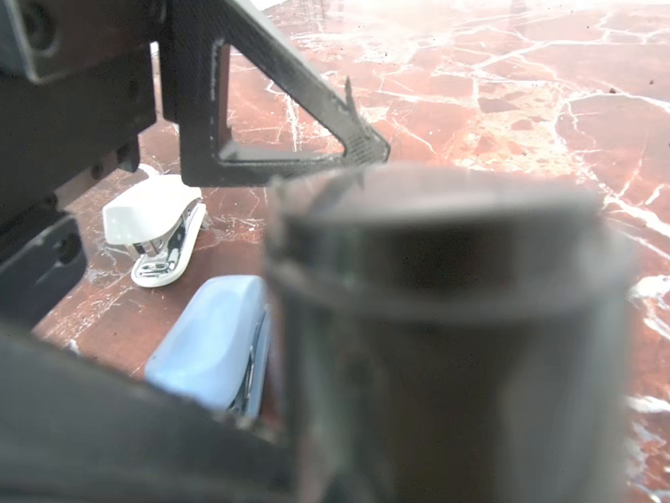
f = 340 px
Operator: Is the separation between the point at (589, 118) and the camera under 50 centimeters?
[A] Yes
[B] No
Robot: A
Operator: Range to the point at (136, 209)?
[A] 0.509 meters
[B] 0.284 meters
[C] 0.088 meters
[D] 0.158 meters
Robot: D
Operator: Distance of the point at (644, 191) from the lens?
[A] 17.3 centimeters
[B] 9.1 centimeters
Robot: A
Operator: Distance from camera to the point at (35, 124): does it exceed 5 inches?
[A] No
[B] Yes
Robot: A
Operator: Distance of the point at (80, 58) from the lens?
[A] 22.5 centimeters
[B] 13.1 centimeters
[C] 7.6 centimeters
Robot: C
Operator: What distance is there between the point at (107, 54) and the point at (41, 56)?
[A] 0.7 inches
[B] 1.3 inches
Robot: A
